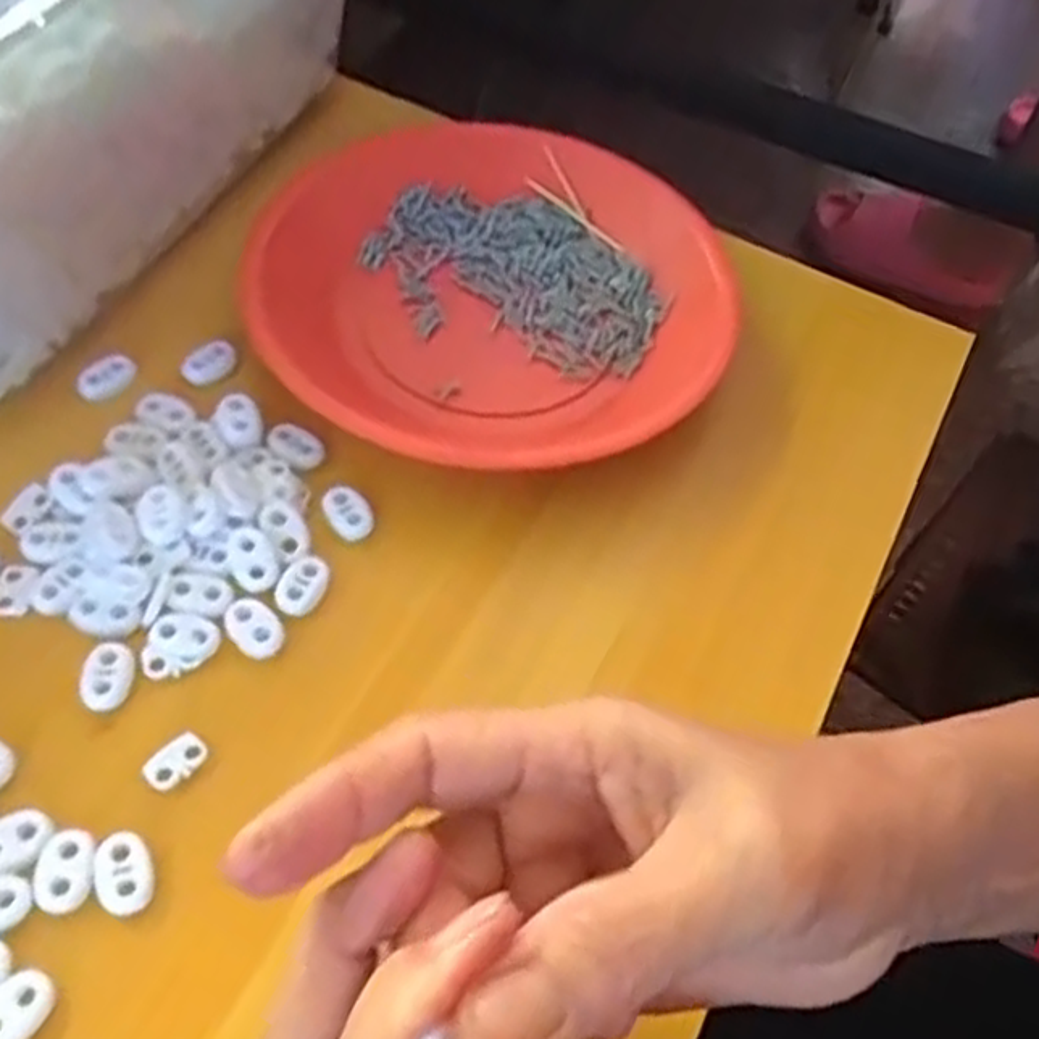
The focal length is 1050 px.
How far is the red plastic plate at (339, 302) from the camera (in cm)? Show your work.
Opposite edges: (239, 302), (739, 302)
Actual size: about 21.0 cm
Size in the image = 739 - 239 = 500 px
Depth = focal length * actual size / size in the image = 1050 * 21.0 / 500 = 44.1 cm
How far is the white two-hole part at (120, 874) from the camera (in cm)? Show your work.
Opposite edges: (124, 831), (124, 918)
Actual size: about 2.5 cm
Size in the image = 918 - 831 = 87 px
Depth = focal length * actual size / size in the image = 1050 * 2.5 / 87 = 30.2 cm
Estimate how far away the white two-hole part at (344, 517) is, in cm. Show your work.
Opposite edges: (328, 489), (368, 535)
Actual size: about 2.2 cm
Size in the image = sqrt((368 - 328)^2 + (535 - 489)^2) = 61 px
Depth = focal length * actual size / size in the image = 1050 * 2.2 / 61 = 37.9 cm
